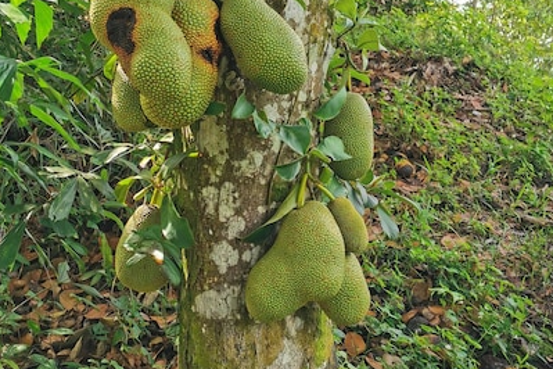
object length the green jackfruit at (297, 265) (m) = 0.33
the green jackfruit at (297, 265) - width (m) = 0.21
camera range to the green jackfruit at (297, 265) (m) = 2.04
